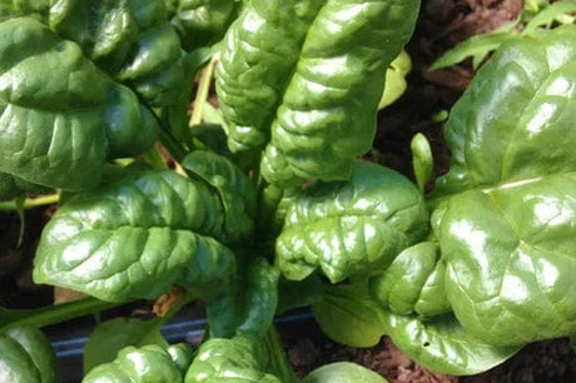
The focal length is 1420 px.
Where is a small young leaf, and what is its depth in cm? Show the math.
Position in the image: (475, 48)
Opposite edges: (431, 66), (516, 33)
Size in the image = √((516 − 431)² + (66 − 33)²) = 91 px
Real size ≈ 4.0 cm
Distance = focal length × real size ÷ size in the image = 1420 × 4.0 ÷ 91 = 62.4 cm
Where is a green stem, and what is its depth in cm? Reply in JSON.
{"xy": [54, 313], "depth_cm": 56.1}
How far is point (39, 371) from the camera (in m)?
0.532
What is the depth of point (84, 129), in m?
0.491
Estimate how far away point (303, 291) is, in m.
0.573
